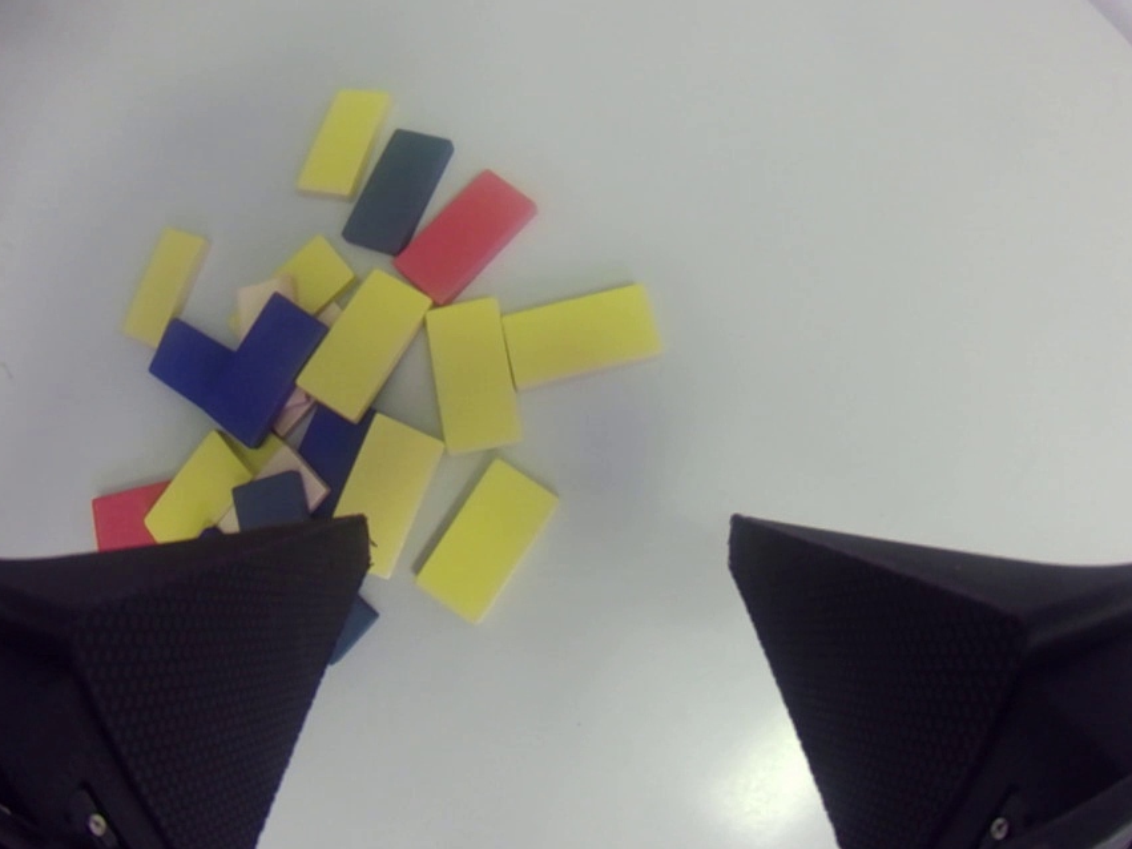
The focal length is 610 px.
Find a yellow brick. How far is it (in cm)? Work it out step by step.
Pixel: (483, 538)
Edges: (454, 519), (518, 562)
Size in the image = √((518 - 454)² + (562 - 519)²) = 77 px
Real size ≈ 2.1 cm
Depth = focal length · real size / size in the image = 610 · 2.1 / 77 = 16.6 cm
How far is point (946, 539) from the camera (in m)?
0.156
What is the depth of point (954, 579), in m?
0.053
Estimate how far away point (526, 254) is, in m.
0.180
